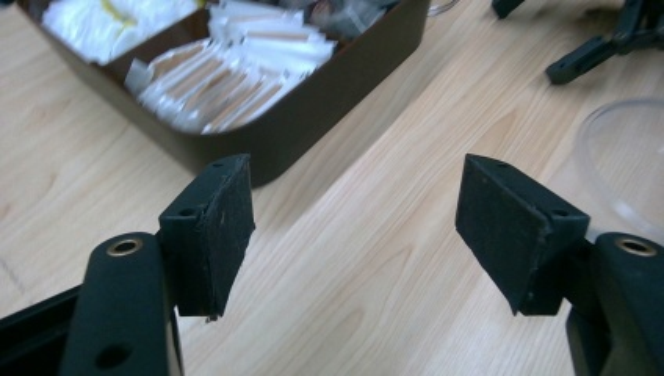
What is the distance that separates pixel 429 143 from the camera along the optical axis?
251 mm

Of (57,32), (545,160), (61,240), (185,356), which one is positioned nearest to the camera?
(185,356)

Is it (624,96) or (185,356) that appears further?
(624,96)

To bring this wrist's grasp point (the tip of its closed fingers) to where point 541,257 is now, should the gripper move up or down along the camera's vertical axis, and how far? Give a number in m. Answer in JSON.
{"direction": "down", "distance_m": 0.020}

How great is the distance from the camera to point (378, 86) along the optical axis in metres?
0.283

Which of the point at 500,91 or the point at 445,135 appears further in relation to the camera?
the point at 500,91

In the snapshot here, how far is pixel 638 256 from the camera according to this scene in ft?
0.213

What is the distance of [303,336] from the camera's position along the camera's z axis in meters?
0.186

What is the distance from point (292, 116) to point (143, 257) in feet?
0.504

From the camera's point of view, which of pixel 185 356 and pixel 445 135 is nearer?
pixel 185 356

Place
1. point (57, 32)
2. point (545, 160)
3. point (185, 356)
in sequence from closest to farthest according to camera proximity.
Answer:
point (185, 356) < point (545, 160) < point (57, 32)

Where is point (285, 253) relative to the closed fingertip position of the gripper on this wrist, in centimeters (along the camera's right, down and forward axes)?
(-3.3, 4.5, 10.2)

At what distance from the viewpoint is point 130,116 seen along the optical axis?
24.8 cm

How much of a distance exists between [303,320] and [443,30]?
0.937 feet

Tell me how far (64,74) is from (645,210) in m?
0.465

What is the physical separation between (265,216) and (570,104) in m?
0.254

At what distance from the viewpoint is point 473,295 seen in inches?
7.67

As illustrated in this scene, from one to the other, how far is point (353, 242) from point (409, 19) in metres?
0.176

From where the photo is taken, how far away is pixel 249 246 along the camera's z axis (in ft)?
0.696

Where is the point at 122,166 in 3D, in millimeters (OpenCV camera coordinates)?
(-153, -16, 246)

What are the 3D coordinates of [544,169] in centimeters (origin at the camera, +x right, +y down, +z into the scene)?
(14.9, -1.3, 23.8)

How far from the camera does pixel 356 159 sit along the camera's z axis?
245 mm

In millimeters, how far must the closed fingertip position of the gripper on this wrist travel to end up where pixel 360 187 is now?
126

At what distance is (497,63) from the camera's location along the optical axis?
0.967 ft

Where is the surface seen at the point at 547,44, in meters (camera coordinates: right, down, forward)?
(0.196, -0.131, 0.306)

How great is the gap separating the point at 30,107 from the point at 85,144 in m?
0.074

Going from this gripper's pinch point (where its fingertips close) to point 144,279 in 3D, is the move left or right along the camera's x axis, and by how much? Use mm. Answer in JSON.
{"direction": "left", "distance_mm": 39}
